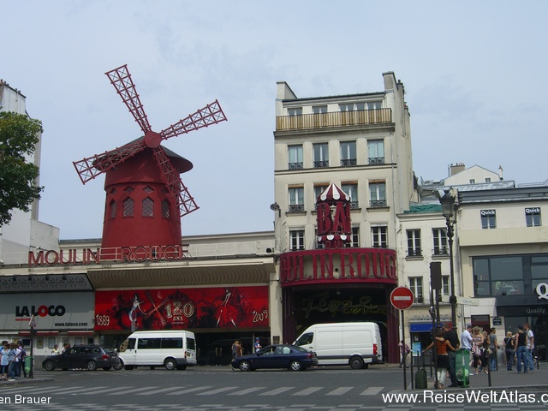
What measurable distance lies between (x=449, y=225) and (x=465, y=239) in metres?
14.1

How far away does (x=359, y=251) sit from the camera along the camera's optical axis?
1266 inches

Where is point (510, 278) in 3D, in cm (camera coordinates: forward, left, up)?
(3211, -999, -309)

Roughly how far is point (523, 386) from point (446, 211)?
548cm

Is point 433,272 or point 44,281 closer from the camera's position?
point 433,272

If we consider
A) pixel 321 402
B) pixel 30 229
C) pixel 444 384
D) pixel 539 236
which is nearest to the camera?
pixel 321 402

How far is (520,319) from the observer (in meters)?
31.6

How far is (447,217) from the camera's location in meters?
18.9

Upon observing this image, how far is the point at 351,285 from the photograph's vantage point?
3257 centimetres

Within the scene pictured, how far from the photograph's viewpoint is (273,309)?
1339 inches

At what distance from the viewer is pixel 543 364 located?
86.7 ft

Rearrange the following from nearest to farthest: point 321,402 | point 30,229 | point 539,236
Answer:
1. point 321,402
2. point 539,236
3. point 30,229

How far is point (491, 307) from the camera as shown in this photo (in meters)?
31.9

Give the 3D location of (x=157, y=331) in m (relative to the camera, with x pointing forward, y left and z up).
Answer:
(29.61, 4.59, -4.96)

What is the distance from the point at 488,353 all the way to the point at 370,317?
18.4m

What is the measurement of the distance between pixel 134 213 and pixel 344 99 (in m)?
11.4

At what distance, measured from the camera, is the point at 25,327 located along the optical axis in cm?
3623

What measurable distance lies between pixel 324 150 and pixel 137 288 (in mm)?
10933

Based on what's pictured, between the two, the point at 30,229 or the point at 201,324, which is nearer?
the point at 201,324

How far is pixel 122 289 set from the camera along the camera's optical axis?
117 ft

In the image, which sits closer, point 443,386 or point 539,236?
point 443,386

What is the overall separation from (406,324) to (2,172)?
17.8m

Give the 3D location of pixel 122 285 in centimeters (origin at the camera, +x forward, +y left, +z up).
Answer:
(3575, 721, -380)
